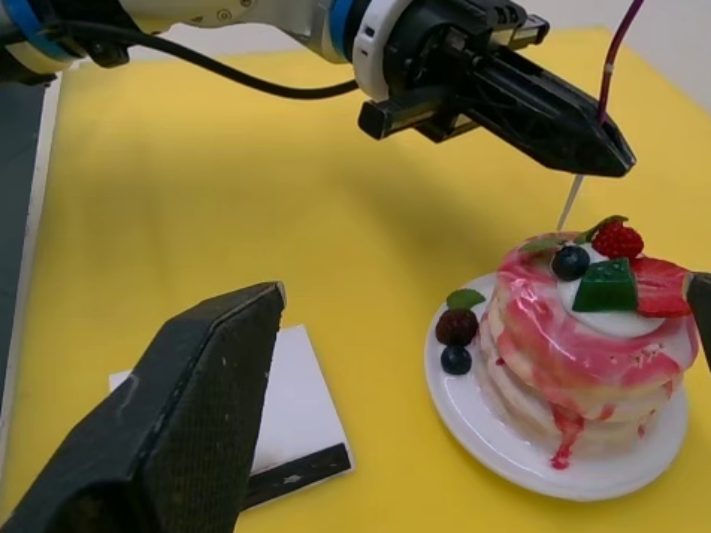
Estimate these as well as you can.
- Is a left pan the correct fix for the strawberry seen at column 662, row 281 being off-centre?
- No
- Someone sees this photo directly on a screen. Which half, left or right, should they look at to find the strawberry seen at column 662, row 281?
- Right
